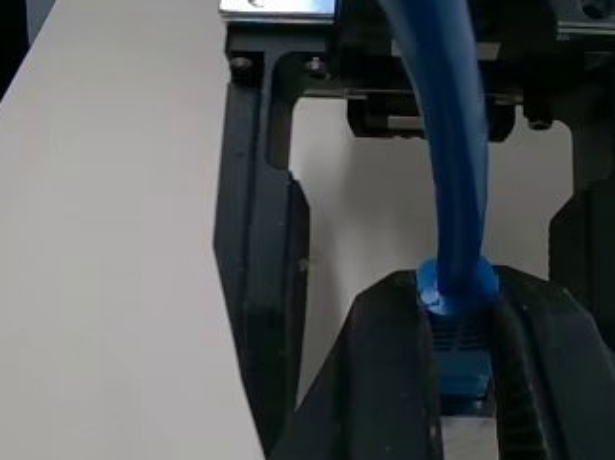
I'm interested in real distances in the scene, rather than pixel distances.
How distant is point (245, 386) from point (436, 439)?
6.2cm

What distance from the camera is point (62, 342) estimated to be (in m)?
0.167

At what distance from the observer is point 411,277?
0.293 feet

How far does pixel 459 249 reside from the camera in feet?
0.259

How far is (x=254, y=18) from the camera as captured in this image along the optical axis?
0.435 ft

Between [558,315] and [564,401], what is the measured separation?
0.013m

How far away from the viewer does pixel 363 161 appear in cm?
19.0

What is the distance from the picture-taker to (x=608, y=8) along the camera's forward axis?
124 mm

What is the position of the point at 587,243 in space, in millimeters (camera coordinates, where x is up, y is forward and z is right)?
(-2, 121, 46)

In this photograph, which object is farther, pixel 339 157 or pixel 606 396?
pixel 339 157

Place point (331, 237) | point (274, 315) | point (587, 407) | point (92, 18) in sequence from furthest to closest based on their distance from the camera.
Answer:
point (92, 18) → point (331, 237) → point (274, 315) → point (587, 407)

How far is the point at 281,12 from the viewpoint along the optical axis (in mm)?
131

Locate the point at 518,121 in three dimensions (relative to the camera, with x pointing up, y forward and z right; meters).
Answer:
(0.028, 0.191, 0.055)

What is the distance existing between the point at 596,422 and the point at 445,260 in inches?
0.97

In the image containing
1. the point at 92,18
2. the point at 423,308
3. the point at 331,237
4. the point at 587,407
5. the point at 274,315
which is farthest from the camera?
the point at 92,18

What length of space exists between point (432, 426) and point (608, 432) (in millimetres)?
15

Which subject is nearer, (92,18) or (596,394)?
(596,394)

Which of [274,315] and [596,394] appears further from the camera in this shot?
[274,315]

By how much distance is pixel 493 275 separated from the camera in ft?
0.288

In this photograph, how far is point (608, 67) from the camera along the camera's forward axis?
13.0cm

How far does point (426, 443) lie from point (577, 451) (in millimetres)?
13

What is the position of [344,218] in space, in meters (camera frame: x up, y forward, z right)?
(0.003, 0.180, 0.009)
